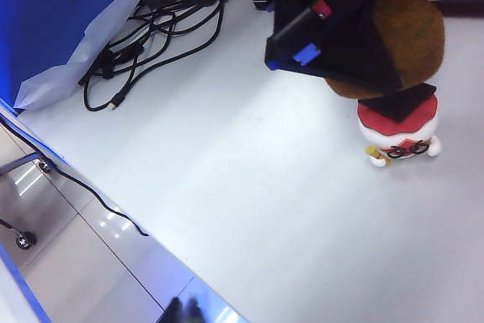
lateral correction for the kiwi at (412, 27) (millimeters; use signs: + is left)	-108
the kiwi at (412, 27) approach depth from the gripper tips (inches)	5.8
